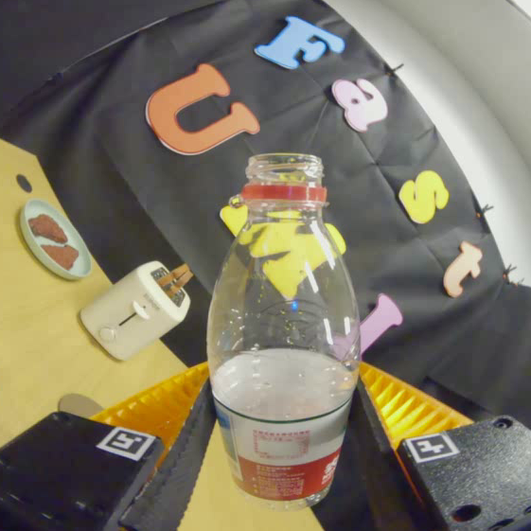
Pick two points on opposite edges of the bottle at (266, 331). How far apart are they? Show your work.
True size ≈ 5.3 cm
Edge pixels: (207, 331), (358, 331)
Apparent size = 358 - 207 = 151 px
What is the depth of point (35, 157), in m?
0.687
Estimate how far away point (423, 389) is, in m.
1.008
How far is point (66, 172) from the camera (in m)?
0.704
